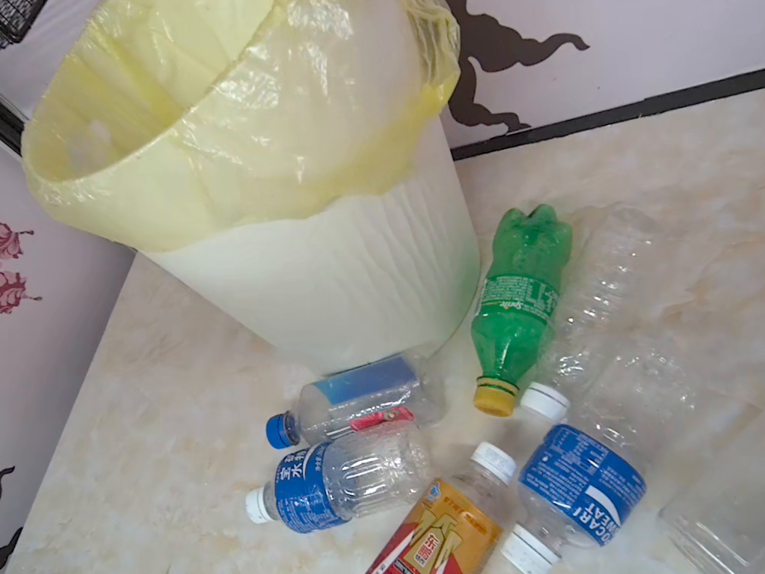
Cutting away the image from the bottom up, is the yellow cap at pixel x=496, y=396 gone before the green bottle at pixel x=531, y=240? yes
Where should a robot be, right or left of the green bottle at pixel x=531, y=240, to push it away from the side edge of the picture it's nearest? right
